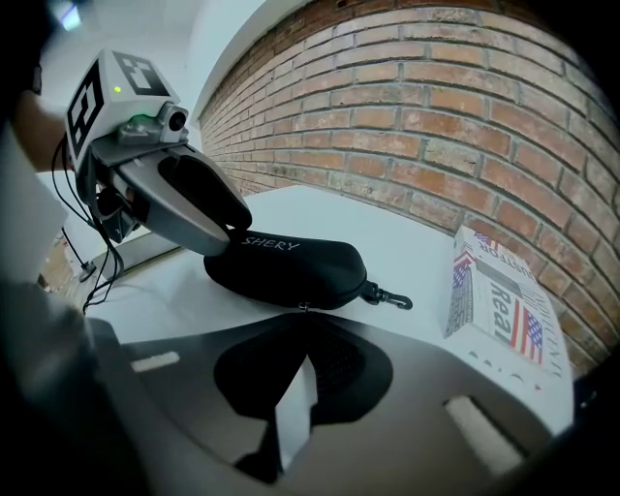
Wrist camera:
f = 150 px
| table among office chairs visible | No |
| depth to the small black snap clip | 5 in |
